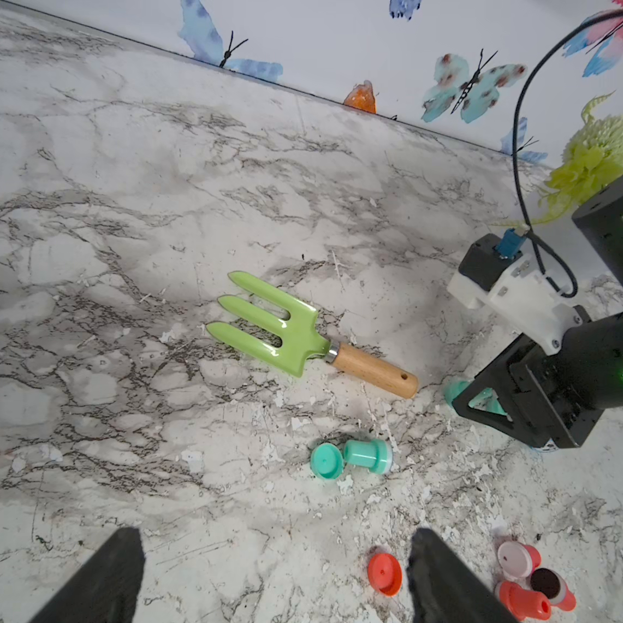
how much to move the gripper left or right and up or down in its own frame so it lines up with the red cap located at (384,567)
right 88 millimeters; down 192 millimeters
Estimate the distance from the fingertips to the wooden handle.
238 millimeters
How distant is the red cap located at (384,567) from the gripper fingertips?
241 millimeters
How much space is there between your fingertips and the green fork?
236 millimeters
